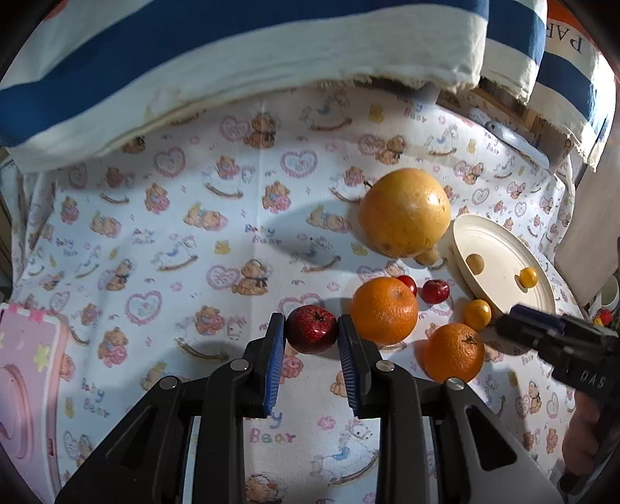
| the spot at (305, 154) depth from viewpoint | 0.216 m |
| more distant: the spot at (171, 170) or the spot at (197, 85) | The spot at (171, 170) |
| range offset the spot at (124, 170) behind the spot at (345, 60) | 0.079 m |
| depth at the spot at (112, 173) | 0.177 m |
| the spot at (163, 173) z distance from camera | 0.198 m |
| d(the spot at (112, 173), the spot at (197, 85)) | 0.158 m |
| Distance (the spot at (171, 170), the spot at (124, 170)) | 0.059 m |
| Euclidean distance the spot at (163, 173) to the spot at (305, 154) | 0.146 m |
